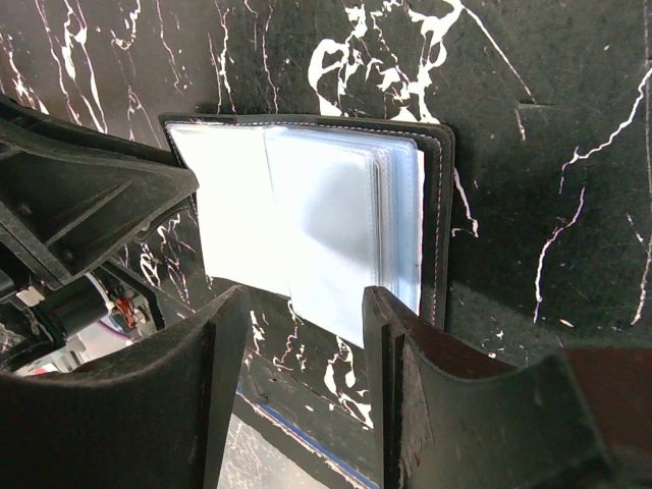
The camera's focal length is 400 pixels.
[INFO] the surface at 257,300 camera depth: 261 mm
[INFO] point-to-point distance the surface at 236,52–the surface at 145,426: 159 mm
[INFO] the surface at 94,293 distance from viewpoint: 409 mm
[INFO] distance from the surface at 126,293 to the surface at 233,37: 319 mm
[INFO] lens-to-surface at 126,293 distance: 407 mm
